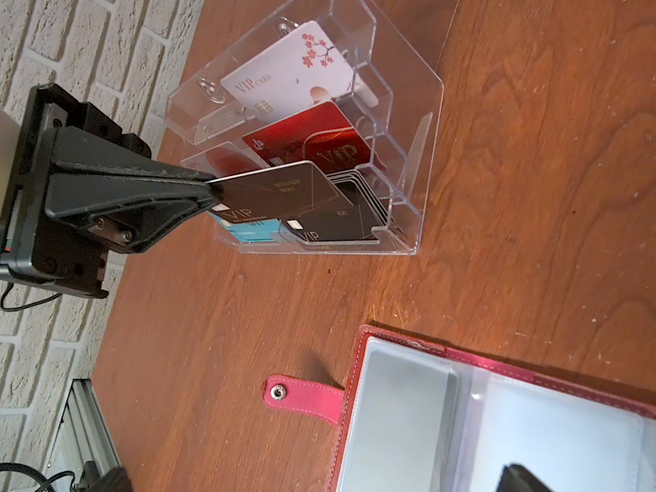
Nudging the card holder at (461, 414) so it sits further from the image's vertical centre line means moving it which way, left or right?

right

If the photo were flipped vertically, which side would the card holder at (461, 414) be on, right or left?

right

